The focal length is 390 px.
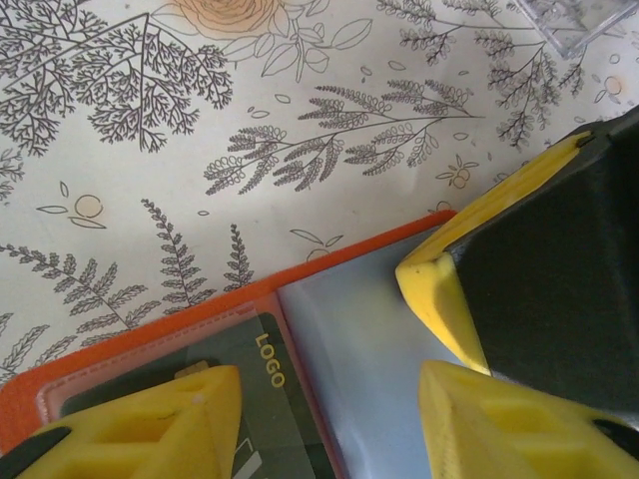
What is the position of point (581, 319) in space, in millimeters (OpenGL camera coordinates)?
(53, -16, -78)

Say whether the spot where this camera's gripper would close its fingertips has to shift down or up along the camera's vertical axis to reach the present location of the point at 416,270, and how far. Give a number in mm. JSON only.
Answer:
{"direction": "up", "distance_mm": 26}

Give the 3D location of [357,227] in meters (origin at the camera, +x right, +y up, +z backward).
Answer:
(0.012, 0.005, -0.137)

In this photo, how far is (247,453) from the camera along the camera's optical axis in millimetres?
108

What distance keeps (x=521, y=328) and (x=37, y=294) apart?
5.09 inches

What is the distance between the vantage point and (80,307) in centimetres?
11.3

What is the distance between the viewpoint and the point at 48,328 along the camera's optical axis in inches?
4.35

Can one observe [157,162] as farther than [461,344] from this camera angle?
Yes

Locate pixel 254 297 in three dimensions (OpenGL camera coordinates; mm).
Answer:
(-22, -18, -124)

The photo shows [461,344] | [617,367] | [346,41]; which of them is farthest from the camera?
[346,41]

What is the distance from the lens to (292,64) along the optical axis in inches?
5.49

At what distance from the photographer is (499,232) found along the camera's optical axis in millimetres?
82

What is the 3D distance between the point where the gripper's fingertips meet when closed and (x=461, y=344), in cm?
3.5

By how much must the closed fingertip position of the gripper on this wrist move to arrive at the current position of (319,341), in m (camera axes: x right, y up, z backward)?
(-0.003, 0.002, -0.029)

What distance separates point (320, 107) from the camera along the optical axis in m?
0.140

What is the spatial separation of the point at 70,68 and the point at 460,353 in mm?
144

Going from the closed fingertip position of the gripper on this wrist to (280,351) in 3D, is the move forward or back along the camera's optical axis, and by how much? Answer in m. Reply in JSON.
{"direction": "forward", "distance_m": 0.024}

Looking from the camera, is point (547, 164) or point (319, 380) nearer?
point (547, 164)

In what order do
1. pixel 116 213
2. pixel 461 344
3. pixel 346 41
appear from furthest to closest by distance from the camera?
pixel 346 41 → pixel 116 213 → pixel 461 344

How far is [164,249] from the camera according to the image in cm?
12.1

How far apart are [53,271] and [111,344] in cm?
2.7

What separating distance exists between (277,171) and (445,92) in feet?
0.250

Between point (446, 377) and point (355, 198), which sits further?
point (355, 198)

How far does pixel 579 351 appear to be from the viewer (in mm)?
81

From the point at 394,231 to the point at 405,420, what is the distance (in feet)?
0.209

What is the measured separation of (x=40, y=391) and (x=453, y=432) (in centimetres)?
11.0

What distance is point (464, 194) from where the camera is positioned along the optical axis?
15.0cm
